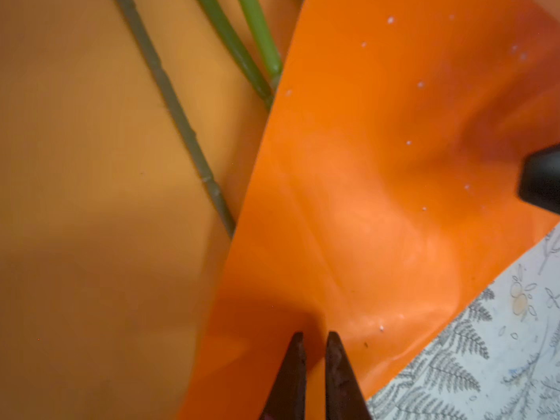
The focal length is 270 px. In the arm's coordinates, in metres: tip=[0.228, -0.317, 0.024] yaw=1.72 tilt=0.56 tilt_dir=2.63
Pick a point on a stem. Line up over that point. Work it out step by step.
Stem: at (226, 214)
Where the gripper would land: (301, 326)
Offset right in the picture ≈ -0.028 m
Offset up in the picture ≈ 0.044 m
Picture right, in the arm's axes = (cos(yaw), sin(yaw)) = (cos(1.72), sin(1.72)) = (-0.149, 0.989)
Picture up, in the arm's axes = (-sin(yaw), cos(yaw)) = (-0.989, -0.149)
Move = offset right * picture right + offset up * picture up = -0.028 * (-0.149, 0.989) + 0.044 * (-0.989, -0.149) = (-0.039, -0.034) m
Target = tip + move = (0.228, -0.317) + (-0.039, -0.034) = (0.189, -0.351) m
Length of the move = sqrt((-0.039)^2 + (-0.034)^2) = 0.052 m
Lined up to begin with (within 0.02 m)? 0.052 >= 0.02, so no
